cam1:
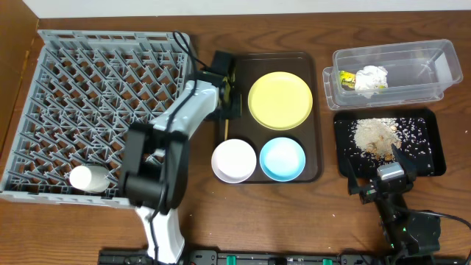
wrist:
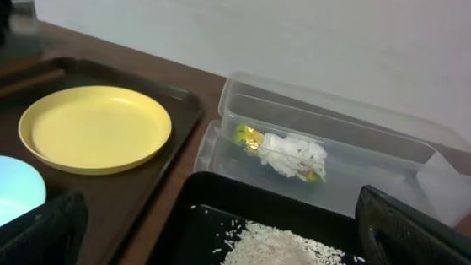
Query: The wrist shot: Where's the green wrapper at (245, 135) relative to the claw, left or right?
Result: right
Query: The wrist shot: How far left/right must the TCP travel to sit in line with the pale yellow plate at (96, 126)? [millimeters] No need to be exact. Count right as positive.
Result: -167
